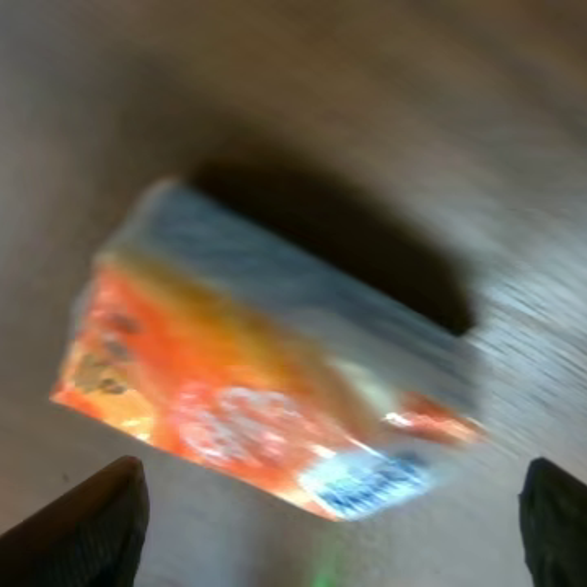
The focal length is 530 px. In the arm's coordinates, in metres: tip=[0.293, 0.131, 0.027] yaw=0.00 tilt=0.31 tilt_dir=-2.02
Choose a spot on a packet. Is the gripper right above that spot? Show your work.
Packet: pixel (243, 359)
Spot straight below the gripper: (338, 436)
Gap right in the image ≈ -0.019 m
Gap up in the image ≈ 0.013 m
Image right, in the arm's axes = (cos(yaw), sin(yaw)) = (cos(0.00), sin(0.00)) = (1.000, 0.000)
Image up, in the arm's axes = (-sin(yaw), cos(yaw)) = (0.000, 1.000)
Move = gap right × image right + gap up × image up = -0.019 × (1.000, 0.000) + 0.013 × (0.000, 1.000) = (-0.019, 0.013) m
Target = tip + move = (0.293, 0.131) + (-0.019, 0.013) = (0.274, 0.144) m
Length of the move = √((-0.019)² + 0.013²) = 0.023 m
Lined up (within 0.02 m)? 0.023 ≥ 0.02, so no
